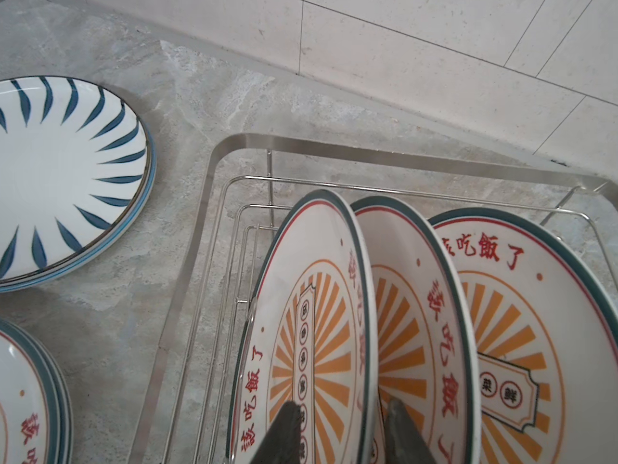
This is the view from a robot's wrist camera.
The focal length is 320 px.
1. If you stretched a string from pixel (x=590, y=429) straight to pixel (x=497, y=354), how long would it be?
about 47 mm
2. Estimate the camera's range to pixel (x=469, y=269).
about 185 mm
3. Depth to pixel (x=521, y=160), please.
about 392 mm
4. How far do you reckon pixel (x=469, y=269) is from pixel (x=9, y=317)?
about 340 mm
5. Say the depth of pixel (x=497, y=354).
about 158 mm
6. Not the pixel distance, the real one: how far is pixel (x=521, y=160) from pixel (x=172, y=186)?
about 412 mm
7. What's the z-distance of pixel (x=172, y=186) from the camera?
about 333 mm
